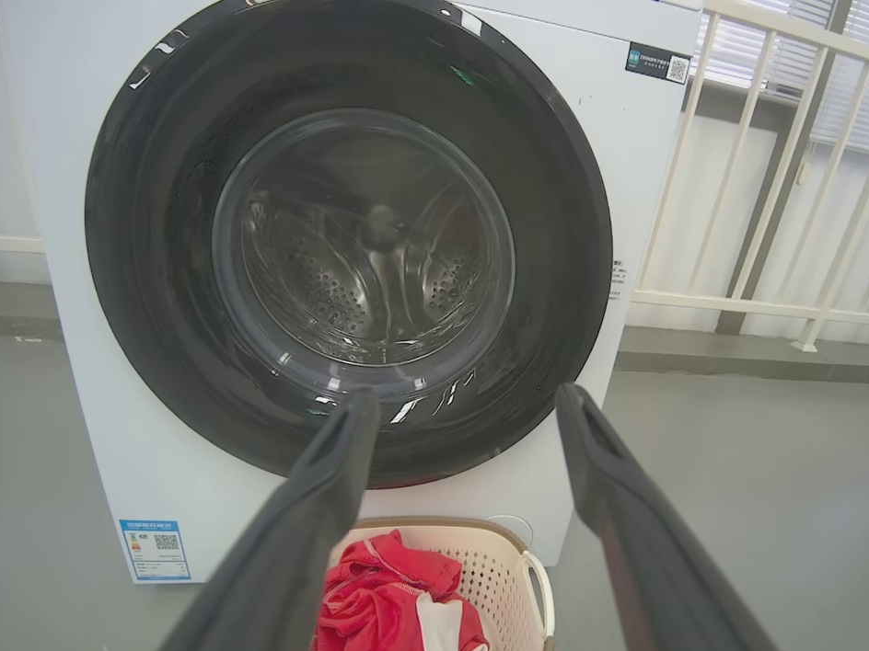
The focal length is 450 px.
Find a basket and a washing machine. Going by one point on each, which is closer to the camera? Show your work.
Basket: pixel (470, 541), depth ≈ 60.1 cm
Washing machine: pixel (344, 177), depth ≈ 44.8 cm
Depths: 44.8 < 60.1
Answer: washing machine
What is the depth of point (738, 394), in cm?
147.4
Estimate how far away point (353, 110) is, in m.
0.407
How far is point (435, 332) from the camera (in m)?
0.537
